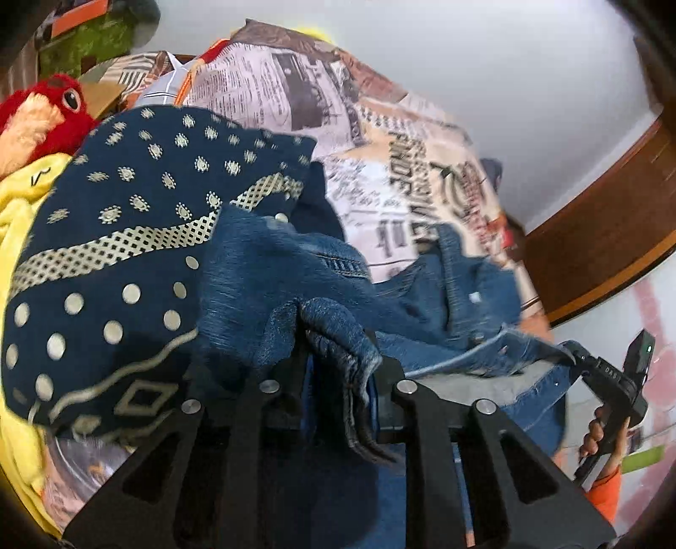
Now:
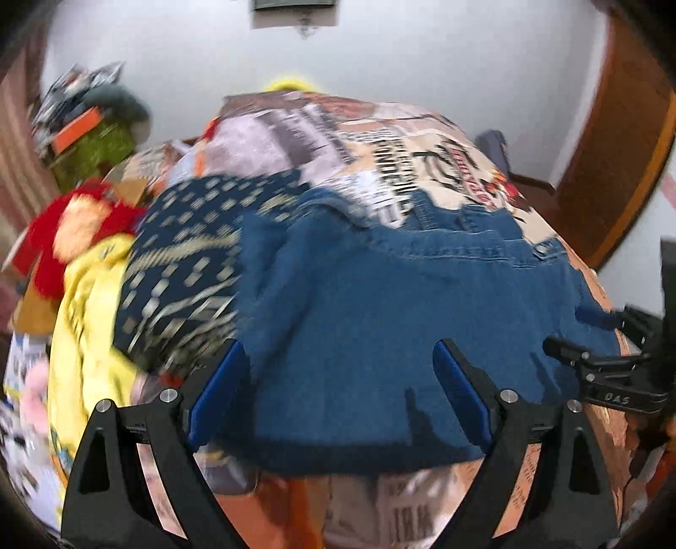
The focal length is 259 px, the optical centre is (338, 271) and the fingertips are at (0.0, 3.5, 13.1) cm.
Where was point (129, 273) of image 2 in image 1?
[13, 287]
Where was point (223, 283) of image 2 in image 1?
[162, 350]
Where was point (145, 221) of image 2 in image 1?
[76, 160]
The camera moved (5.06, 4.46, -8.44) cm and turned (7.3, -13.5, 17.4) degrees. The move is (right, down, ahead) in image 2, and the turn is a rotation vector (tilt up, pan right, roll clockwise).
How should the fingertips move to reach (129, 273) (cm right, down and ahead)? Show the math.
Same point in image 1: (13, 287)
Lens distortion: too large to triangulate
Depth by eye: about 14.5 cm
Right of the camera: about -15.5 cm
Down from the camera: about 0.1 cm
From the fingertips = (right, down, depth) - fingertips = (-15.5, 0.1, 14.5) - (0.0, 3.5, 13.1) = (-15.5, -3.4, 1.4) cm
Would closing now pinch that exact spot? no
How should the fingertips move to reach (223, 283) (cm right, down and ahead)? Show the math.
Same point in image 1: (162, 350)
Lens distortion: too large to triangulate
Depth by eye: about 16.5 cm
Right of the camera: about -7.9 cm
Down from the camera: about 0.8 cm
From the fingertips = (right, down, depth) - fingertips = (-7.9, 0.8, 16.5) - (0.0, 3.5, 13.1) = (-7.9, -2.7, 3.4) cm
Would closing now pinch that exact spot? no
